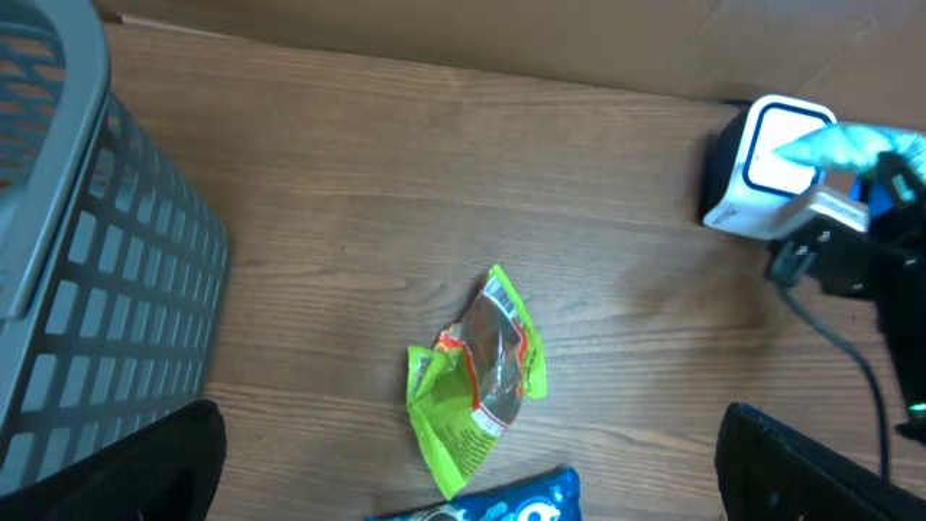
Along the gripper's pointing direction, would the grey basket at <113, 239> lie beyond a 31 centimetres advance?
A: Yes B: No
B: No

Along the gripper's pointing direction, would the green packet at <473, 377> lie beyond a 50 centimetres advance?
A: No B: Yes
A: No

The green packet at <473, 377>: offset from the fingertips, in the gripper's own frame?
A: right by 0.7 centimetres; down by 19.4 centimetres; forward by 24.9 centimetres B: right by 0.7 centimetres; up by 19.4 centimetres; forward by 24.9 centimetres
A: right by 0.7 centimetres; down by 19.4 centimetres; forward by 24.9 centimetres

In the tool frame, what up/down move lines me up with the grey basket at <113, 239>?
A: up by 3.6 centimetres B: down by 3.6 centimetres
B: down by 3.6 centimetres

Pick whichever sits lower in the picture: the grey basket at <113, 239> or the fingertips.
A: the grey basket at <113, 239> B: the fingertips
B: the fingertips

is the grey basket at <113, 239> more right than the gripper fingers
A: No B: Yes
A: No

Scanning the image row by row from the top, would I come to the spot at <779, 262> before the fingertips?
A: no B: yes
B: yes

